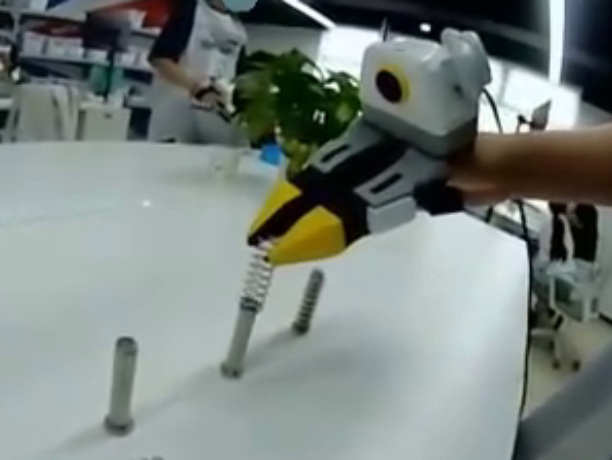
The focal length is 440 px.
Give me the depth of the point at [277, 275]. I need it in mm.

501 millimetres

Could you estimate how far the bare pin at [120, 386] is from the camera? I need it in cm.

19.6 centimetres

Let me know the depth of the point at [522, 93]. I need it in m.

4.466 metres

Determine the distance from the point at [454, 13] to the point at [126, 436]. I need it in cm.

511.5 centimetres

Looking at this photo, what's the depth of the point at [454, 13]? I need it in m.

4.245 metres

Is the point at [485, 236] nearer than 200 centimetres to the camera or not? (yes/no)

Yes

